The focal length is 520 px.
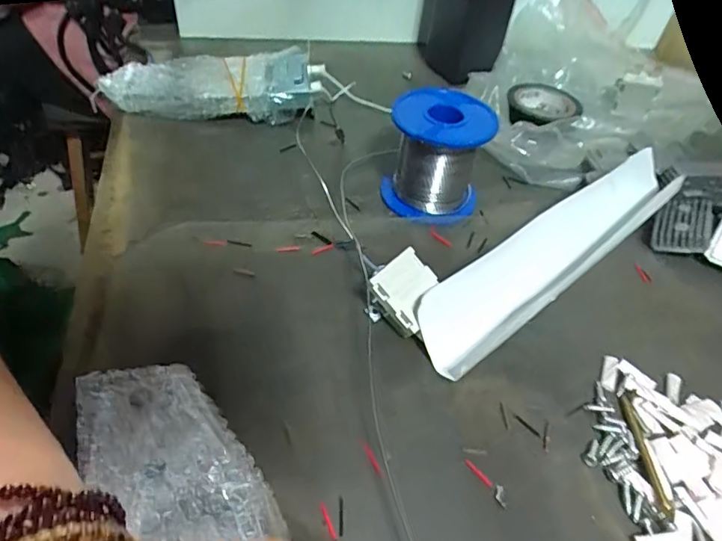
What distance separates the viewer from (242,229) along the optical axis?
315 mm

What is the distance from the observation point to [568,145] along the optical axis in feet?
1.327

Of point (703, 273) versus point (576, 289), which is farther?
point (703, 273)

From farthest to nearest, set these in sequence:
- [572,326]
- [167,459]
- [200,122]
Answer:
[200,122], [572,326], [167,459]

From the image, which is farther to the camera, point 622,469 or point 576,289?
point 576,289

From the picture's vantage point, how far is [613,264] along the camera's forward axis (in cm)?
32.7

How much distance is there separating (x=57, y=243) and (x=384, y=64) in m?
1.029

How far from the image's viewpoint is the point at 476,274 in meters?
0.274

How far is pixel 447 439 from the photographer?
23.9 centimetres

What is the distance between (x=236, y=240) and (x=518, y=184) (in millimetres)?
213

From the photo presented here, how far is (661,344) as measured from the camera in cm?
29.3

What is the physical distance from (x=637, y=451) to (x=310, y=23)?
0.493m

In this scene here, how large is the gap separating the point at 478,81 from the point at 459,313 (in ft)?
0.748

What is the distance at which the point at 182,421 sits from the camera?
212 mm

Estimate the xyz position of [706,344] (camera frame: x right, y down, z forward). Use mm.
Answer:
(199, 43, 298)

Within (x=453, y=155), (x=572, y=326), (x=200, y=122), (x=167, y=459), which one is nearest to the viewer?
(x=167, y=459)

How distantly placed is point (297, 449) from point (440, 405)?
7.2 centimetres

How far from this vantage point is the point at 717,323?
31.1 centimetres

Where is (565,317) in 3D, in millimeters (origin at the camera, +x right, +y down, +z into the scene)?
(114, 26, 289)

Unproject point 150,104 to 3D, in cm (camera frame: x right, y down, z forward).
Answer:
(-15.4, -12.1, 37.8)

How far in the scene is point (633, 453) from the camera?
0.795ft

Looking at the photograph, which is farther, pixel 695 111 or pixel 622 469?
pixel 695 111

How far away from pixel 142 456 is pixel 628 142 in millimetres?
398
